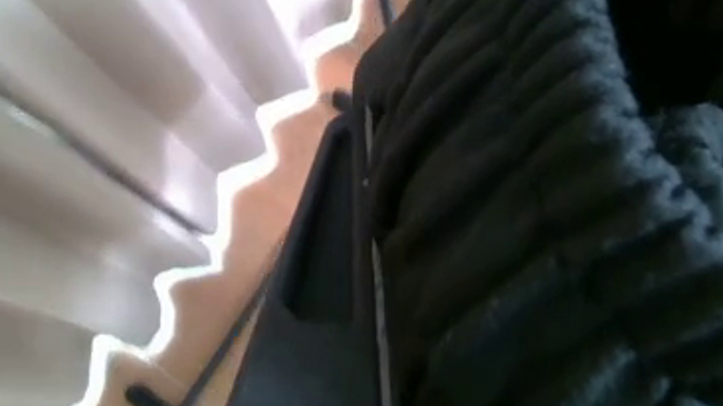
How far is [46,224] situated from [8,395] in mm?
350

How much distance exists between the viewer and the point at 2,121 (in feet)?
2.485

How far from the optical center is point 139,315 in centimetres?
127.8

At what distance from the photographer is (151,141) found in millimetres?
1009

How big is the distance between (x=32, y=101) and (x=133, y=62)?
151 mm

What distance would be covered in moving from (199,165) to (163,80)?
9.10 inches

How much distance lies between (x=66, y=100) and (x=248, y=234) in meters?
0.622

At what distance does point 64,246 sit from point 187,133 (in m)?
0.260

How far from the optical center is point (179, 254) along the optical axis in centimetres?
125.6

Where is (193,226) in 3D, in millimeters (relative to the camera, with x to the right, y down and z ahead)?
(-324, 43, 1242)

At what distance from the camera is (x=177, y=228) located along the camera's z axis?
3.945 feet

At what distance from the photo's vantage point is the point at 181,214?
3.908ft

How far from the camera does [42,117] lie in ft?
2.649

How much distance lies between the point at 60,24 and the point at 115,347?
736 mm

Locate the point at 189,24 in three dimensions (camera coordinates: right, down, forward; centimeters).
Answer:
(-25.3, -26.3, 92.4)

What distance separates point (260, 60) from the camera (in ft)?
3.632

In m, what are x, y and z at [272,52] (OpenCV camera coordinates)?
(-0.157, -0.268, 1.120)

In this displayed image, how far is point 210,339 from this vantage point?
1.349 metres
